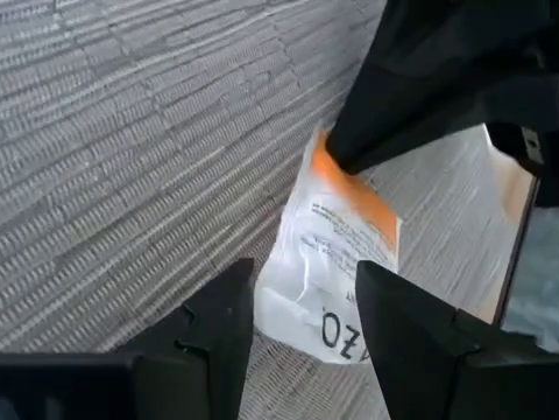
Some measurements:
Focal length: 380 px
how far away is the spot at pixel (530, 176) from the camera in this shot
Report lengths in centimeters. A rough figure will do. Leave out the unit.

35

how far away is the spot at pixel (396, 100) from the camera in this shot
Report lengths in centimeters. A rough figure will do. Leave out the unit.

13

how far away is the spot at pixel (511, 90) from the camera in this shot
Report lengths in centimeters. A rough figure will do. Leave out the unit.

13

